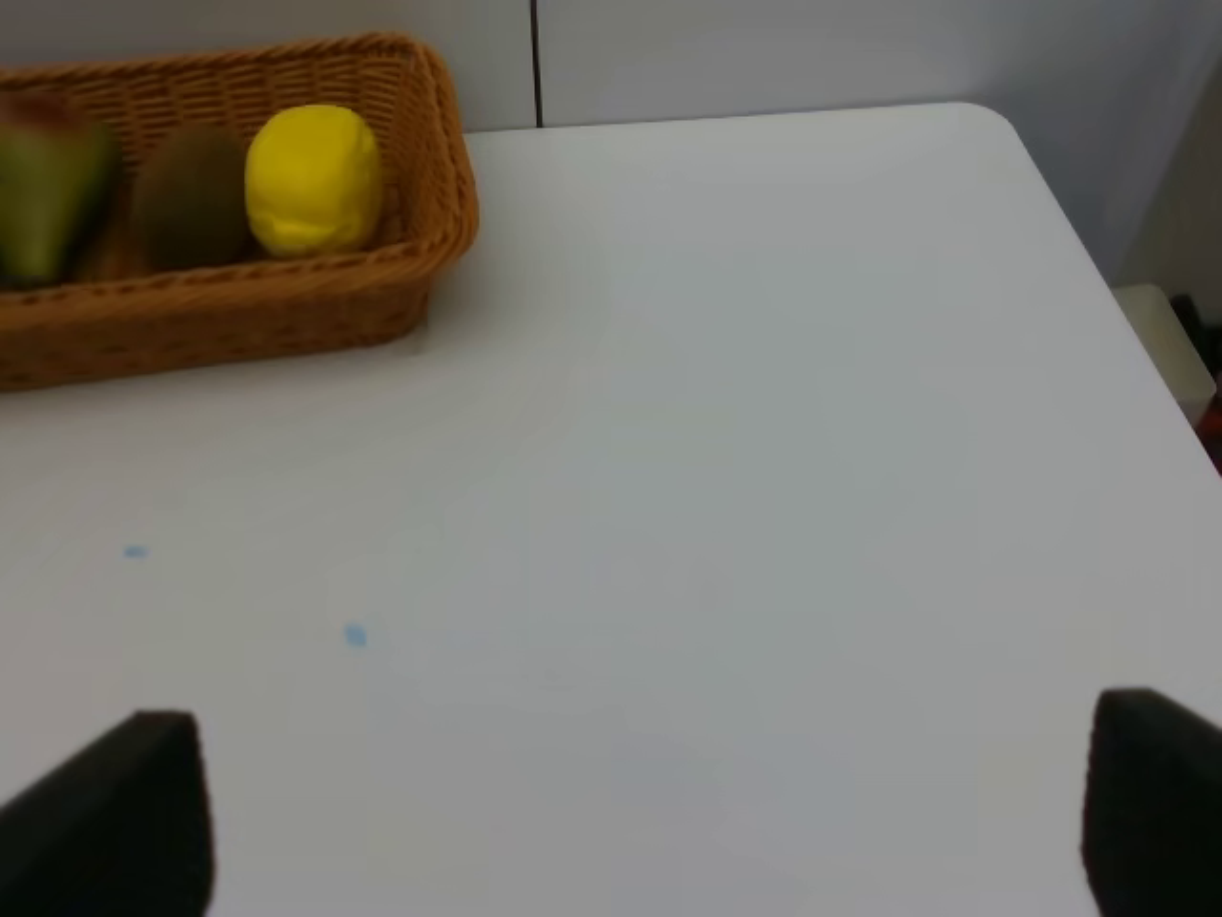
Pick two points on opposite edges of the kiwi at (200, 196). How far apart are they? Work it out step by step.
Physical size ≈ 4.9 cm
Edges: (133, 200), (243, 194)
Size in the image = √((243 - 133)² + (200 - 194)²) = 110 px
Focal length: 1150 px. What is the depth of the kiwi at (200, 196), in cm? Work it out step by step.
Depth = focal length × physical size / size in the image = 1150 × 4.9 / 110 = 51.2 cm
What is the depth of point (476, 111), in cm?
66.6
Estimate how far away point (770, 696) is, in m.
0.425
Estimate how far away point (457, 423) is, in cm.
51.9
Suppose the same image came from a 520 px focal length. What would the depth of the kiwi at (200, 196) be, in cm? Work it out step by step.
Depth = focal length × physical size / size in the image = 520 × 4.9 / 110 = 23.2 cm
